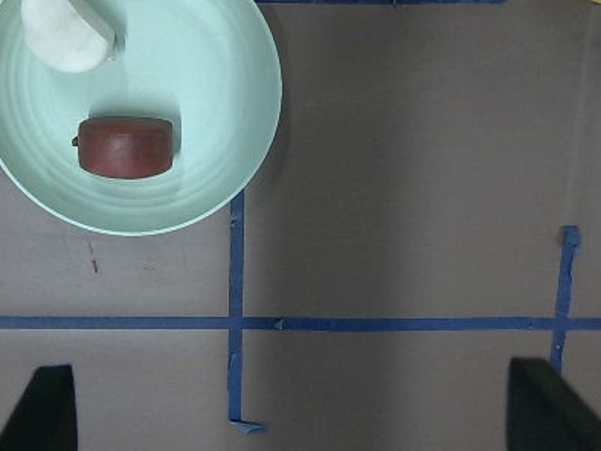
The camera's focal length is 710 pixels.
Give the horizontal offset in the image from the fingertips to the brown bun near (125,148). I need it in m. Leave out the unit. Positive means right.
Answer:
-0.083
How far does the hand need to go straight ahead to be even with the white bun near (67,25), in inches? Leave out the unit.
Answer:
12.0
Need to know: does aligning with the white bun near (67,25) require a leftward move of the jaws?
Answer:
yes
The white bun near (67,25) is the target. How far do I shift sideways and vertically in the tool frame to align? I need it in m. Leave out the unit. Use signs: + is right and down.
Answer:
[-0.120, -0.090]
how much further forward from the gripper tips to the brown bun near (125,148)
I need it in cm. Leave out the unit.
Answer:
30.2
